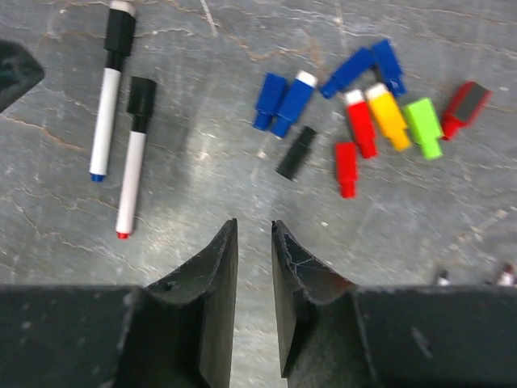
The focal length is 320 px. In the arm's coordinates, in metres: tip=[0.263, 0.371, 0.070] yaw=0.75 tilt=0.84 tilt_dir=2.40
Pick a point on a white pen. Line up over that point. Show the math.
White pen: at (140, 105)
Where the gripper would land: (262, 216)
Offset right in the picture: about -0.074 m
Offset up in the picture: about 0.069 m
Picture right, in the arm's axes = (cos(yaw), sin(yaw)) = (cos(0.75), sin(0.75)) = (0.732, 0.682)
Picture up, in the arm's axes = (-sin(yaw), cos(yaw)) = (-0.682, 0.732)
Move = offset right * picture right + offset up * picture up = -0.074 * (0.732, 0.682) + 0.069 * (-0.682, 0.732) = (-0.101, 0.000) m
New position = tip + move = (0.263, 0.371) + (-0.101, 0.000) = (0.162, 0.371) m
Length of the move = sqrt((-0.101)^2 + 0.000^2) = 0.101 m
Lined up already (within 0.02 m)? 0.101 >= 0.02, so no
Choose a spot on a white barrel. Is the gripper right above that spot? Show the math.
White barrel: at (137, 139)
Where the gripper would land: (262, 216)
Offset right in the picture: about -0.079 m
Offset up in the picture: about 0.049 m
Picture right, in the arm's axes = (cos(yaw), sin(yaw)) = (cos(0.75), sin(0.75)) = (0.732, 0.682)
Picture up, in the arm's axes = (-sin(yaw), cos(yaw)) = (-0.682, 0.732)
Move = offset right * picture right + offset up * picture up = -0.079 * (0.732, 0.682) + 0.049 * (-0.682, 0.732) = (-0.091, -0.018) m
New position = tip + move = (0.263, 0.371) + (-0.091, -0.018) = (0.172, 0.353) m
Length of the move = sqrt((-0.091)^2 + (-0.018)^2) = 0.093 m
Lined up (within 0.02 m)? 0.093 >= 0.02, so no
